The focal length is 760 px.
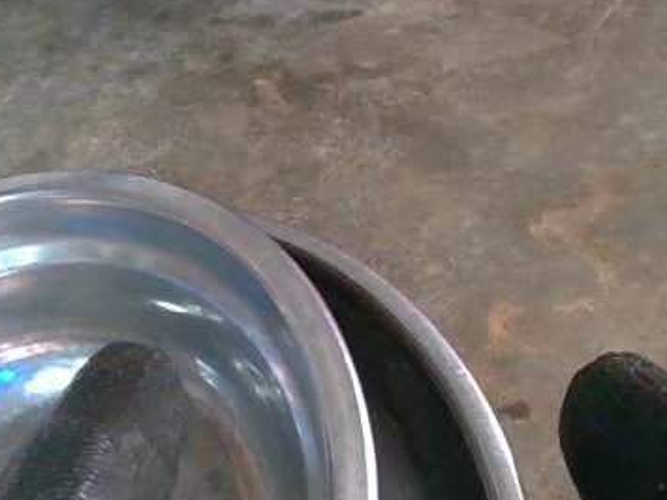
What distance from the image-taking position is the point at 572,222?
179mm

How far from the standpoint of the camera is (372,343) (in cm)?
12.7

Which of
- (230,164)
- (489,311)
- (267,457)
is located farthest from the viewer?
(230,164)

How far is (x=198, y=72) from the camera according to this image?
0.806 ft

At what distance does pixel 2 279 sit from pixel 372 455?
91 millimetres

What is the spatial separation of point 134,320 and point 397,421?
64 millimetres

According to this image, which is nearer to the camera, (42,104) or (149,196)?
(149,196)

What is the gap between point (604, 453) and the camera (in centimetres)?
9.2

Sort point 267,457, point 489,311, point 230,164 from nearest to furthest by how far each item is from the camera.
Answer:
1. point 267,457
2. point 489,311
3. point 230,164

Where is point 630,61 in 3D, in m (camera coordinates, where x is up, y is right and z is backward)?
(0.049, 0.078, -0.208)

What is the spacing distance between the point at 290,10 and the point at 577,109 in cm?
10.3

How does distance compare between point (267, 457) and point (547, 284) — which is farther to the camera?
point (547, 284)

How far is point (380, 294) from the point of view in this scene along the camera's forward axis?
0.129 m

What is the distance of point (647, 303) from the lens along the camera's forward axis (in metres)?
0.162

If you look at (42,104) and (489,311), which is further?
(42,104)

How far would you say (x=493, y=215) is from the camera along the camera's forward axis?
0.185 meters

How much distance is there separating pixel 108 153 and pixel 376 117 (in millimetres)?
81

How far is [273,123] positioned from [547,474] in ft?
0.414

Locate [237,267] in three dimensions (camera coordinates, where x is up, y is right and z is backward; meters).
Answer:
(-0.003, -0.017, -0.133)

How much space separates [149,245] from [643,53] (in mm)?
142

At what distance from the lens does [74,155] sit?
23.2 cm

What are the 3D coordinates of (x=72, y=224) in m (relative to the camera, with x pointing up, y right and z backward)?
(0.005, -0.052, -0.151)

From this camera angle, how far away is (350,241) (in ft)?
0.619
